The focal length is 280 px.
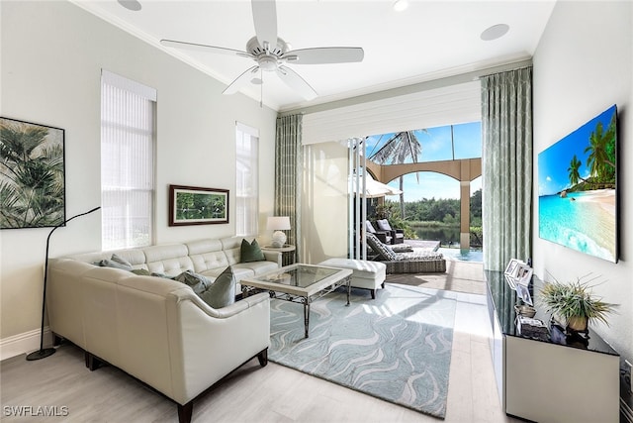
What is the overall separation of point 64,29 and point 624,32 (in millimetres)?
4329

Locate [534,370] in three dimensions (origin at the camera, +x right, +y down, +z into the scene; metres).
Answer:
(1.24, 0.91, 1.58)

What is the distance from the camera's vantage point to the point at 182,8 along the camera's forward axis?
2.84 metres

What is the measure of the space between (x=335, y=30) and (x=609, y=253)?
3155 mm

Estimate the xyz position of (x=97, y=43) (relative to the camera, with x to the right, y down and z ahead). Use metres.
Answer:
(-2.30, -1.76, 2.91)

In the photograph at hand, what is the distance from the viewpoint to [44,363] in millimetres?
2289

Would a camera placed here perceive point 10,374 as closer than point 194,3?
Yes

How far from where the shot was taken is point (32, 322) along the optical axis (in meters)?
2.53

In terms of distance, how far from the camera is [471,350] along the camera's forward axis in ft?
8.31

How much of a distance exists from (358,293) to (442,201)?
5805 millimetres

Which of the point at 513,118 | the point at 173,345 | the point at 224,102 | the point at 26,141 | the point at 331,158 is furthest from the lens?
the point at 331,158

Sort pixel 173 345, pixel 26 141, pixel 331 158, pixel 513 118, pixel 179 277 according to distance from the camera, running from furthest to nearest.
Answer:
pixel 331 158
pixel 513 118
pixel 26 141
pixel 179 277
pixel 173 345

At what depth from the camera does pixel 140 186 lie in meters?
3.42

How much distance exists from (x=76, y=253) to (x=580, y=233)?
14.1 ft

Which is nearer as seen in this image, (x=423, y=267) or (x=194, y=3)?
(x=194, y=3)

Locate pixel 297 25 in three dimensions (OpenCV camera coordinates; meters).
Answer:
(-0.21, -2.06, 3.08)

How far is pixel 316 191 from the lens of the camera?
556 cm

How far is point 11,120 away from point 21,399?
2168 mm

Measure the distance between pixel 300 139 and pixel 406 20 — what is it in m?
2.85

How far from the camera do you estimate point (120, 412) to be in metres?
1.72

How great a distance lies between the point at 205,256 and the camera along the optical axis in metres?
3.83

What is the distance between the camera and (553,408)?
5.11ft

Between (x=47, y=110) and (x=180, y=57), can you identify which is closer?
(x=47, y=110)
